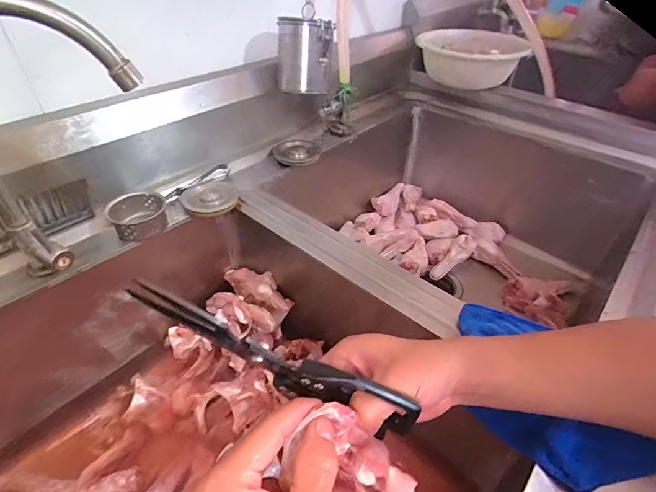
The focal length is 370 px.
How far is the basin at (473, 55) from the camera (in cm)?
86.1
